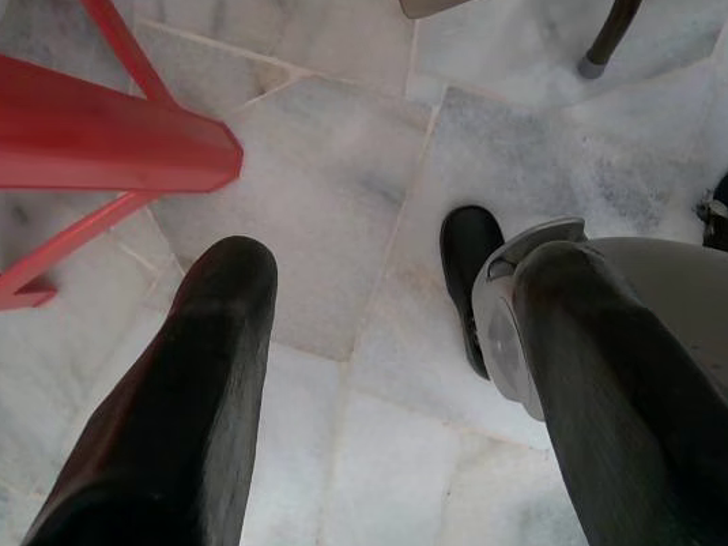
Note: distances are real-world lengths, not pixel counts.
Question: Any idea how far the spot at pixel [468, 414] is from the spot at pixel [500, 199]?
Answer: 25.3 cm

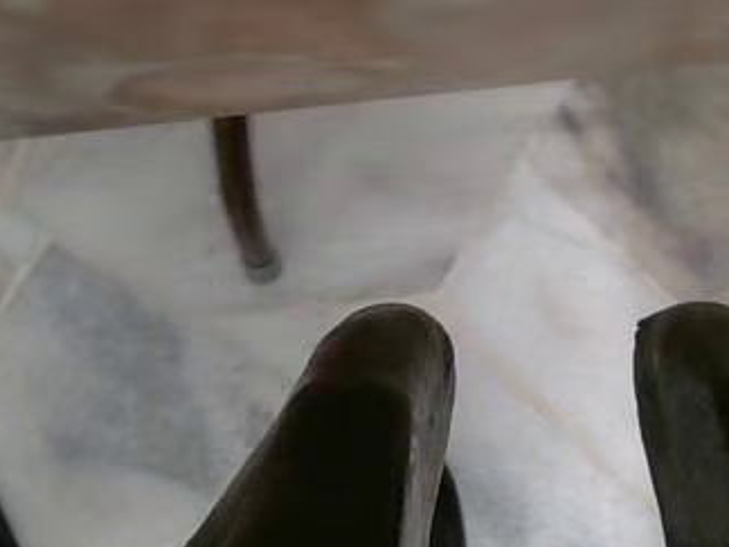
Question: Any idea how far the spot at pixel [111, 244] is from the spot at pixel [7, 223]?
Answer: 7.2 cm

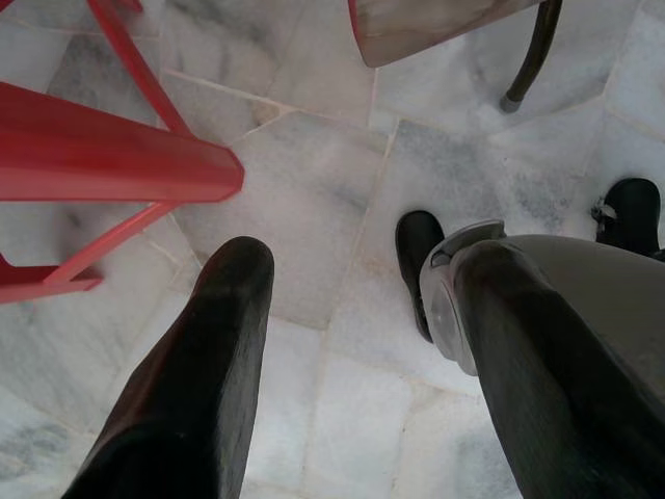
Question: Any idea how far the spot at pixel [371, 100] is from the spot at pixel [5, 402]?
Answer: 79.8 cm

